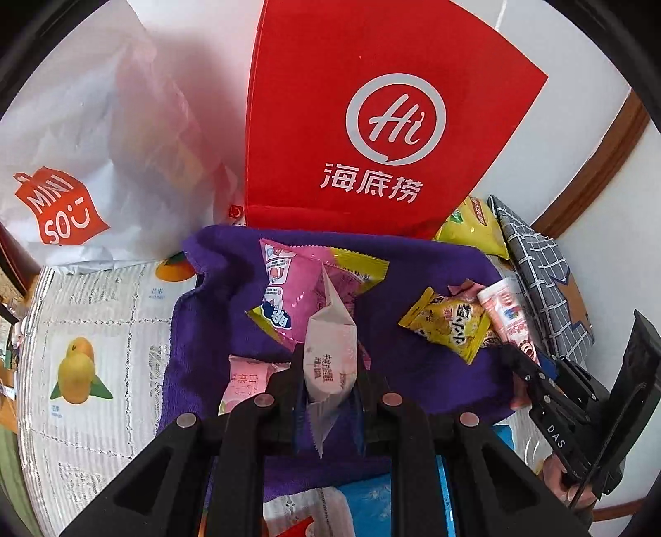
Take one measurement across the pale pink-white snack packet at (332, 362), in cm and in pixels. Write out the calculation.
True span: about 2.0 cm
Edges: (303, 362), (356, 362)
Span in the image = 356 - 303 = 53 px
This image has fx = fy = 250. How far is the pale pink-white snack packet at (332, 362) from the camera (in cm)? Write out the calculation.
Distance = focal length * true span / span in the image = 250 * 2.0 / 53 = 9.4 cm
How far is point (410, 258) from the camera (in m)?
0.274
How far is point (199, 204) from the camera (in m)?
0.201
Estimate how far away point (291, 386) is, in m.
0.084
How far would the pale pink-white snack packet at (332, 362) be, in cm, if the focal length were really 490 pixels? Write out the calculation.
Distance = focal length * true span / span in the image = 490 * 2.0 / 53 = 18.5 cm
